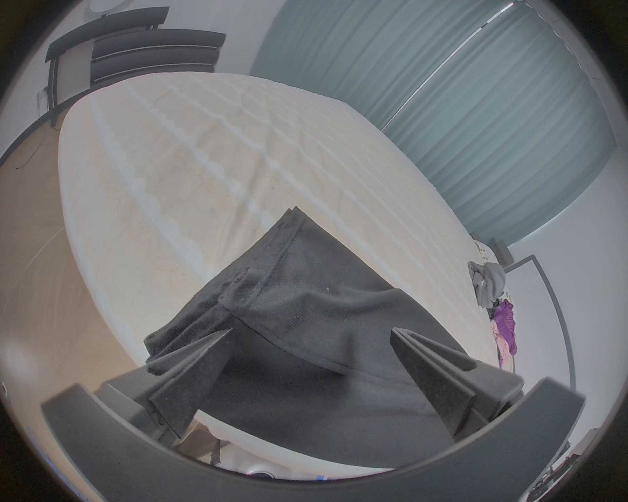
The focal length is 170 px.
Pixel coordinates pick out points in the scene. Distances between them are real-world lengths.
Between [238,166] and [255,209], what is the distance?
0.063m

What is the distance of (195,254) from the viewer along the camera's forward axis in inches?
4.44

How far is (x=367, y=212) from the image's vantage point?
265 millimetres

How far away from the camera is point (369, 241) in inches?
9.07

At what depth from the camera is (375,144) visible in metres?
0.584

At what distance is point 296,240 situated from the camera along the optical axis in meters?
0.163

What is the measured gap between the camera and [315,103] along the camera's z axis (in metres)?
0.515

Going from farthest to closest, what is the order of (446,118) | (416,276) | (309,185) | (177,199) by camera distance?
(446,118)
(416,276)
(309,185)
(177,199)

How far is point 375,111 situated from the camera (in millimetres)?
1123

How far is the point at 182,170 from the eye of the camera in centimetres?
13.4

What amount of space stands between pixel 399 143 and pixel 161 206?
1643mm

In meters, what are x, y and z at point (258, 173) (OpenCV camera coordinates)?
(-0.064, -0.091, 0.184)

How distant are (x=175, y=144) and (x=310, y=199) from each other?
177 millimetres

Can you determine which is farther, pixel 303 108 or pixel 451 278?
pixel 303 108

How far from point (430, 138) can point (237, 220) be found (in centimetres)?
163.5

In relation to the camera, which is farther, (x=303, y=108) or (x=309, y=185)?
(x=303, y=108)

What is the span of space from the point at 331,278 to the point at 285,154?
7.65 inches

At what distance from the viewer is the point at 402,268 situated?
244 mm

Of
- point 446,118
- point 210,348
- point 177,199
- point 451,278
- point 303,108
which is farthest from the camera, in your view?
point 446,118

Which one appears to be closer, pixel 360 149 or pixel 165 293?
pixel 165 293

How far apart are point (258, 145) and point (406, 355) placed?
27.5cm

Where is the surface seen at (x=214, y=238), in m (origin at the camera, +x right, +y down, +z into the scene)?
(-0.080, -0.010, 0.126)

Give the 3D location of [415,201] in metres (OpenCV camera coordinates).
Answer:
(0.319, -0.154, 0.467)
